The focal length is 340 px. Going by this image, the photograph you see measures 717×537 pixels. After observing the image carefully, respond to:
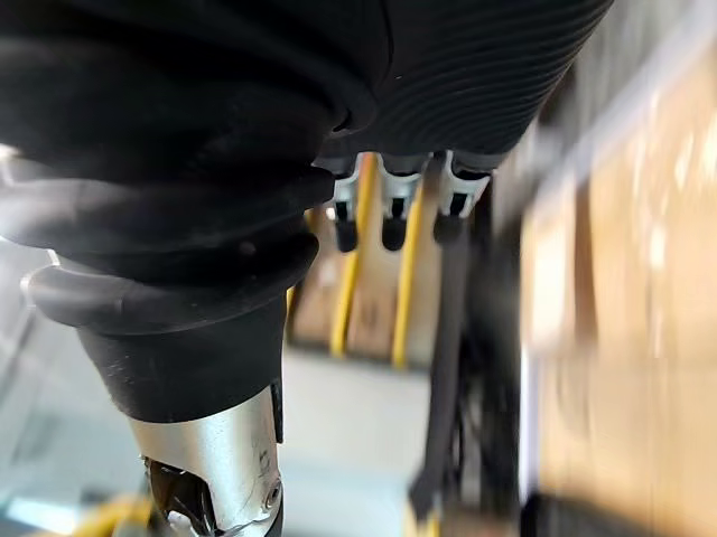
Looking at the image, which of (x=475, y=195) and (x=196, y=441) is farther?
(x=475, y=195)

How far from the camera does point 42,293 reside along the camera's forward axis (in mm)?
53

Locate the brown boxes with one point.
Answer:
(650, 291)

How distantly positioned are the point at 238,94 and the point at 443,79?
0.038 meters

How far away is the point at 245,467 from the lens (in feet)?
0.257

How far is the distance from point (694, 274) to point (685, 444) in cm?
12.2

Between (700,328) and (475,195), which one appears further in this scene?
(700,328)

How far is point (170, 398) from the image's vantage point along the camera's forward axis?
0.065 metres

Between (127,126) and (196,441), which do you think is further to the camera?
(196,441)

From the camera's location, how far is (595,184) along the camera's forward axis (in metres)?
0.385

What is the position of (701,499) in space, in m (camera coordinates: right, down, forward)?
(0.226, 0.140, 0.210)

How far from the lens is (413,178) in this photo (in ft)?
0.449

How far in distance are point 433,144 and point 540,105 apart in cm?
2.4

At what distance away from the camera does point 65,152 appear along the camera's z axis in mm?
42

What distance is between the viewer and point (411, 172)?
0.133 m

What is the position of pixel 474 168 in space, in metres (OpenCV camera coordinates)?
(0.040, -0.037, 0.110)

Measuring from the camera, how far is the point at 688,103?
26.9 centimetres

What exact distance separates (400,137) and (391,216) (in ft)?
0.272
